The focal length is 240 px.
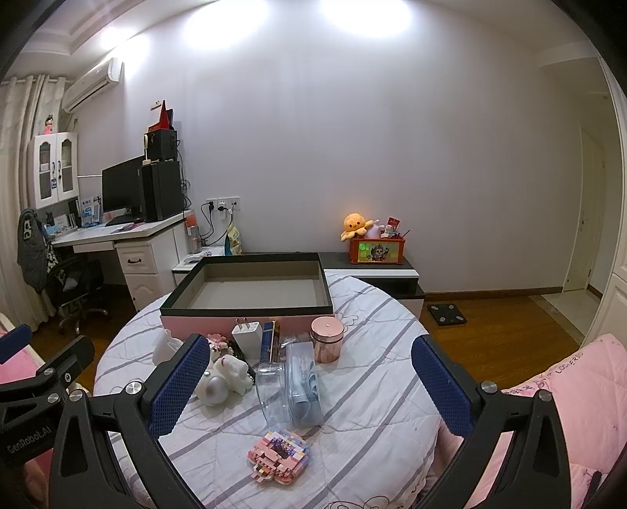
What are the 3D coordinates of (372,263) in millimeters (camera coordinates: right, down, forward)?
(390, -29, 1430)

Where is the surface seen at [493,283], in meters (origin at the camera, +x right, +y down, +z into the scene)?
(1.628, 0.134, 1.659)

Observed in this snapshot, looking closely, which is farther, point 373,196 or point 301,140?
point 373,196

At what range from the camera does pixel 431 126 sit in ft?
4.14

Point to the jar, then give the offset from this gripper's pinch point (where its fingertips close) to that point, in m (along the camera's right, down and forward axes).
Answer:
(327, 339), offset (0.024, 0.055, 0.174)

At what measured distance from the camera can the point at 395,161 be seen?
1.38m

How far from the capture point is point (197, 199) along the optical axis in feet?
5.03

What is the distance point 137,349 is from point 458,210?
73.91 inches

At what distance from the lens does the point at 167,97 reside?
1220mm

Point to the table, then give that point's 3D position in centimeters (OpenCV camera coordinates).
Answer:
(372, 392), at (7.9, 15.1, 26.1)

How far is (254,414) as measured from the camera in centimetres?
23.4

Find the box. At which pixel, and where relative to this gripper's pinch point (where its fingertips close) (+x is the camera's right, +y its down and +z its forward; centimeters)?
[261,290], offset (-10.1, 1.1, 37.7)

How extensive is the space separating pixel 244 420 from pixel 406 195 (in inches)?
62.15

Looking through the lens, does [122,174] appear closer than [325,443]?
No

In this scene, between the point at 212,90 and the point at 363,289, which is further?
the point at 212,90

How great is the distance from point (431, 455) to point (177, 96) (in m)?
2.08

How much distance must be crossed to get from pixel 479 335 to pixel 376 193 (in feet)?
3.96

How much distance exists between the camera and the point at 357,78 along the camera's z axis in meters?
1.18

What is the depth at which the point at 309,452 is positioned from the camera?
19.1 cm

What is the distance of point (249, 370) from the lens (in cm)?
29.2
